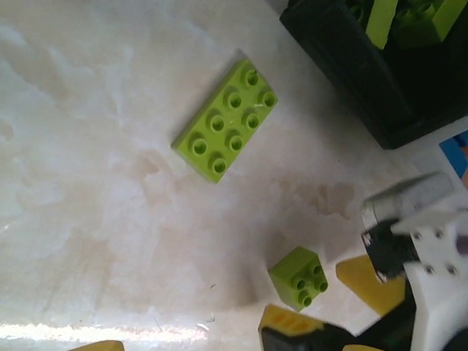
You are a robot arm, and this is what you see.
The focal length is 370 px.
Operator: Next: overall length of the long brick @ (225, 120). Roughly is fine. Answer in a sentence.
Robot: A ruler laid along the long brick @ (225, 120) would read about 6 cm.
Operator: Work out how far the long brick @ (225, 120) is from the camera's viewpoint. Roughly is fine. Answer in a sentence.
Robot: The long brick @ (225, 120) appears at a camera distance of 20 cm.
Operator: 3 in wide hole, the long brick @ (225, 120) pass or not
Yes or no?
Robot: Yes
